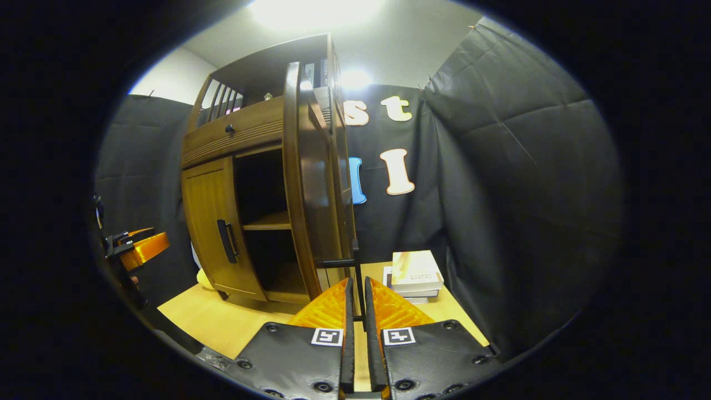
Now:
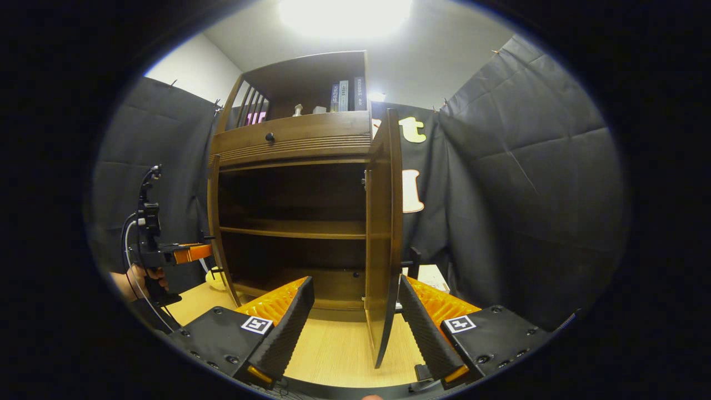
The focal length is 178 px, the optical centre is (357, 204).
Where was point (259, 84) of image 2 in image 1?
[229, 81]
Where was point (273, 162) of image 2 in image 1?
[235, 153]
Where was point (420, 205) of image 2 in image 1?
[410, 186]
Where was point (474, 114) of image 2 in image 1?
[459, 87]
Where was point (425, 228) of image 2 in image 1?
[419, 209]
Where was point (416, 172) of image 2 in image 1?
[404, 151]
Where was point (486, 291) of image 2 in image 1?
[488, 279]
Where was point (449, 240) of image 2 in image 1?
[444, 221]
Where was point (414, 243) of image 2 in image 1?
[408, 226]
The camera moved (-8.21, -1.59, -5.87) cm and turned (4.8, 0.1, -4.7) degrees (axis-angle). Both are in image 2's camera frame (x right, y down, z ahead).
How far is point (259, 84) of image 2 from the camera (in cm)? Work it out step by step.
In image 1: (229, 81)
Lens distortion: too large to triangulate
Depth ≈ 61.4 cm
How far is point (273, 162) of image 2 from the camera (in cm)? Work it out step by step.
In image 1: (235, 153)
Lens distortion: too large to triangulate
Depth ≈ 45.3 cm
